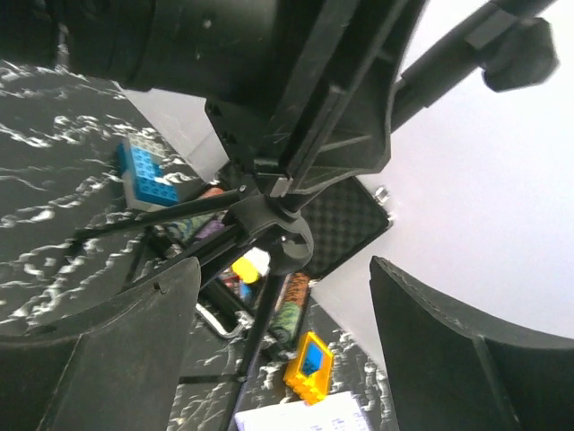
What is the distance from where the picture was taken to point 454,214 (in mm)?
654

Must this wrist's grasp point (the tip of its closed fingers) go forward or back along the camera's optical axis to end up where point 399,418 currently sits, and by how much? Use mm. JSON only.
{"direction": "back", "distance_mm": 40}

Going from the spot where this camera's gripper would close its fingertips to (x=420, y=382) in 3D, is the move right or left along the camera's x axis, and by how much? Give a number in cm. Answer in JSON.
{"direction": "right", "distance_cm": 3.7}

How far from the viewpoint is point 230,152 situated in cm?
14.4

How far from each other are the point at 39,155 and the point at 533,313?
0.887 metres

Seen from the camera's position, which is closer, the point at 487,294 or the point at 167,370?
the point at 167,370

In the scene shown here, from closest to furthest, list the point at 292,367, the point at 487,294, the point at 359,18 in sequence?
the point at 359,18, the point at 292,367, the point at 487,294

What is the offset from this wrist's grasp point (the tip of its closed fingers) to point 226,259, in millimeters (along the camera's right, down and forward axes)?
(-36, 5, 68)

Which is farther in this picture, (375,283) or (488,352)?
(375,283)

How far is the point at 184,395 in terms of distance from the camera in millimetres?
410

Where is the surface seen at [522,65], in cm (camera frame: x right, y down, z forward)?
(9.4, -6.1, 13.9)

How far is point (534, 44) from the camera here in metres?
0.137

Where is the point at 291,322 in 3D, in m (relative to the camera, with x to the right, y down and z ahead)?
(0.006, 0.169, 0.575)

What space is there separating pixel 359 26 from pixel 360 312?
0.722 meters

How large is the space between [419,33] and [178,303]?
1.944 ft

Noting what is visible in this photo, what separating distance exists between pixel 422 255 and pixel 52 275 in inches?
24.09

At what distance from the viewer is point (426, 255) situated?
69.3cm

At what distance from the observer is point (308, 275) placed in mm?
722

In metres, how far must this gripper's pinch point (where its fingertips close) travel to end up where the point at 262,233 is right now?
0.056

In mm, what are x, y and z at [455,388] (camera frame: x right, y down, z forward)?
(35, 35, 73)

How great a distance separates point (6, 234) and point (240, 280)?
31.7cm

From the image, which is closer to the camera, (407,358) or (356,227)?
(407,358)

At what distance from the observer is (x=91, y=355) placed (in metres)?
0.067

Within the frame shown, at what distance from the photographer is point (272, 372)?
1.770 ft

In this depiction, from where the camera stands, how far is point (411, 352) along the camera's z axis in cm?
9.9

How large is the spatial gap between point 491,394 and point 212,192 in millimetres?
612

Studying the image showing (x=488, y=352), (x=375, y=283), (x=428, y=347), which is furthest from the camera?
(x=375, y=283)
